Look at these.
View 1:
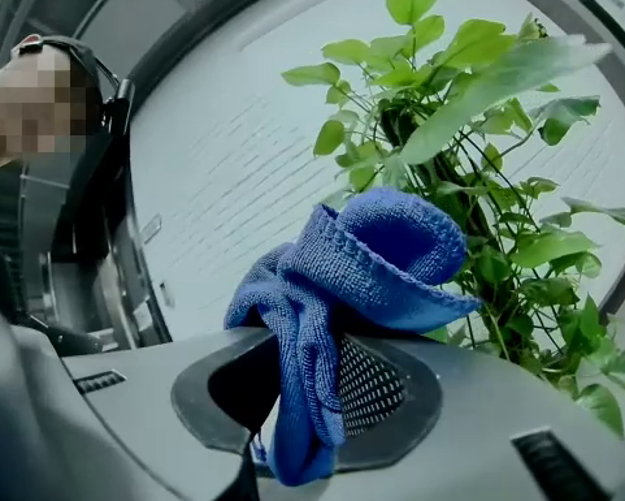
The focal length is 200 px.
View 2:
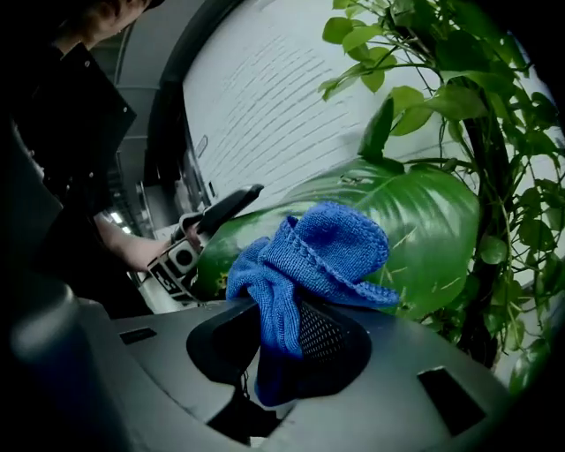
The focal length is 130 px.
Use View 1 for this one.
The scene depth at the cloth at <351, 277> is 8.1 cm.
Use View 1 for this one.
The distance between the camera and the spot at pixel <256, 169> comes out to 92.1 cm.
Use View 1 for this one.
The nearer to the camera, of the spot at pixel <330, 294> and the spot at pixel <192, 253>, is the spot at pixel <330, 294>.
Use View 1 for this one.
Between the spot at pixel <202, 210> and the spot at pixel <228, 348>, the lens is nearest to the spot at pixel <228, 348>.
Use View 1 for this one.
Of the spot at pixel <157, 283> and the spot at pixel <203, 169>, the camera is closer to the spot at pixel <203, 169>.
